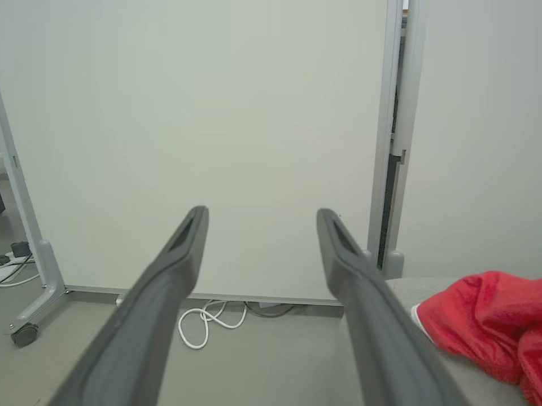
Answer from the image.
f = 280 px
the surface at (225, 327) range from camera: 802 millimetres
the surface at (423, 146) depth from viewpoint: 613 millimetres
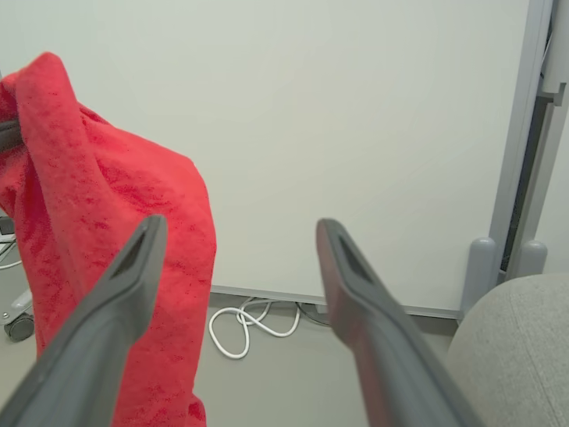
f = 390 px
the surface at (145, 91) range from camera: 694 millimetres
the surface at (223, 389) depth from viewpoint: 698 millimetres
